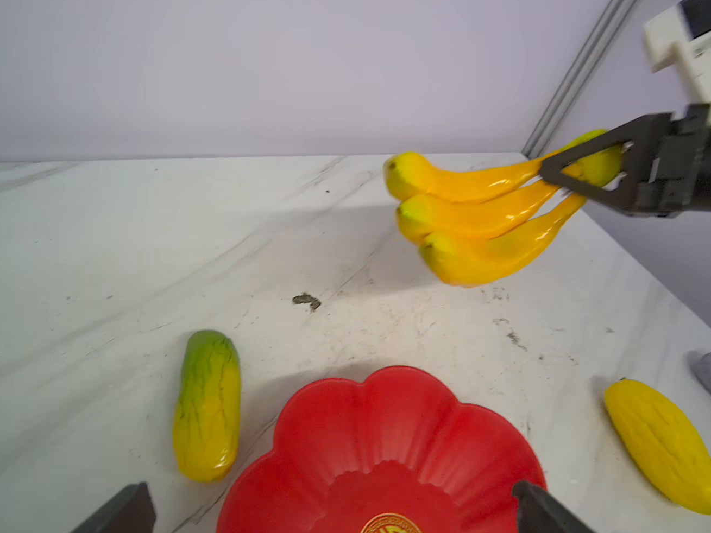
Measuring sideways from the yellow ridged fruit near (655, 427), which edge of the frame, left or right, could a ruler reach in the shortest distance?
Right

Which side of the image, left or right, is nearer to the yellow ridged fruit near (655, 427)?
Right

